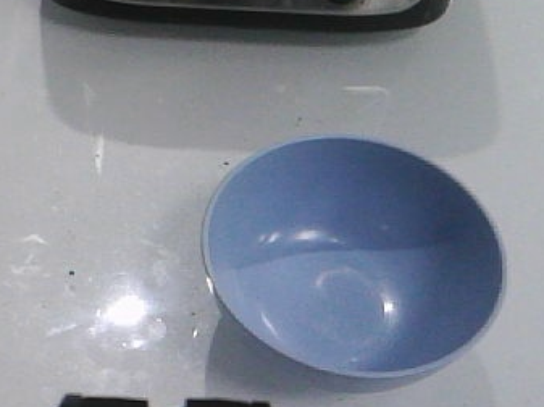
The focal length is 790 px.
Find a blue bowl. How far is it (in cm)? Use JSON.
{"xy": [351, 254], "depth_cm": 41.2}
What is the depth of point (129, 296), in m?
0.405
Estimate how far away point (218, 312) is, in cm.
40.1
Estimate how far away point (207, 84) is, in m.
0.496
